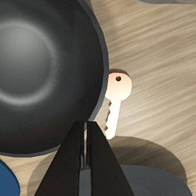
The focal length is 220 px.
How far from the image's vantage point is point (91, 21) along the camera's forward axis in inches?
4.40

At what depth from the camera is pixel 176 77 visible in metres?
0.16

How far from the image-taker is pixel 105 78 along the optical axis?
0.404 feet

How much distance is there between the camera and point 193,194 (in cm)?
20.8

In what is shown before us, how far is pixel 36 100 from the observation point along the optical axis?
0.510 ft

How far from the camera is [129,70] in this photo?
154 mm

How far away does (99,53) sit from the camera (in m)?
0.12

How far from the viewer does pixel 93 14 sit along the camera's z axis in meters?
0.11

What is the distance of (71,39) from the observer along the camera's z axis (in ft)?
0.45
